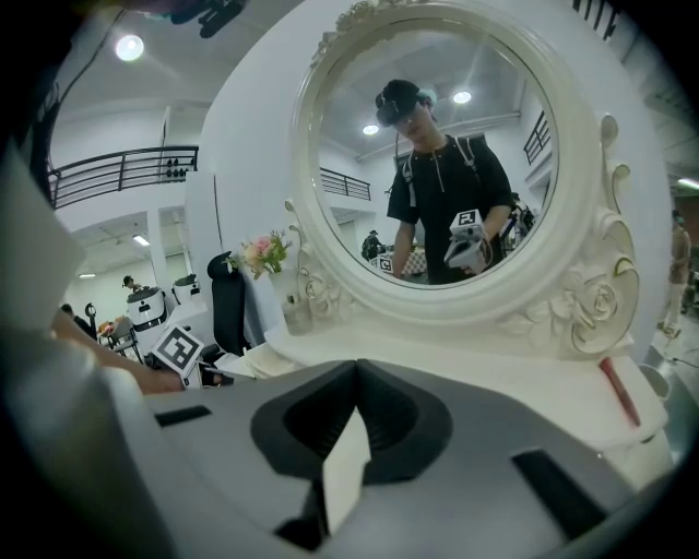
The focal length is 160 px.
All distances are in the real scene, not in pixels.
The spot at 332,216 lies at a distance from the spot at 333,293 of about 17.3 centimetres.
The spot at 333,293 is at a depth of 37.3 centimetres.
The spot at 311,155 appears at a camera distance of 33.7 centimetres.
